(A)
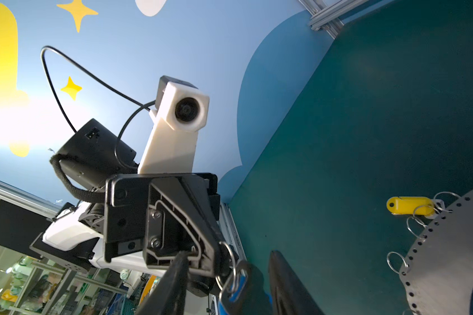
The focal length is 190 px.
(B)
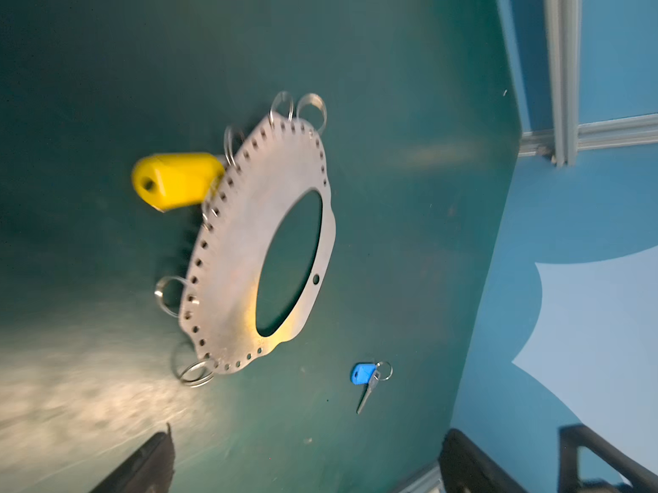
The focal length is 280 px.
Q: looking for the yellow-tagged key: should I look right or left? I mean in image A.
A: right
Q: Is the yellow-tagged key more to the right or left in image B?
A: left
